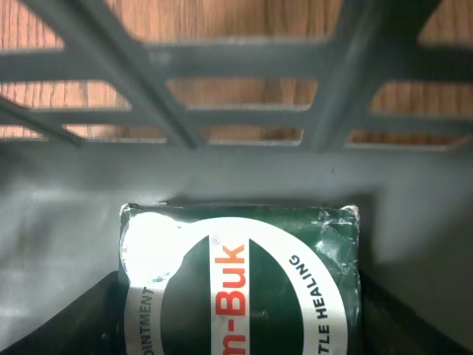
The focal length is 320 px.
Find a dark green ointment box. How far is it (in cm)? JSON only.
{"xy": [238, 274], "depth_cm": 7.5}
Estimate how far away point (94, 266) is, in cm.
10.8
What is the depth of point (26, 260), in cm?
11.2
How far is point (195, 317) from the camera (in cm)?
7.5
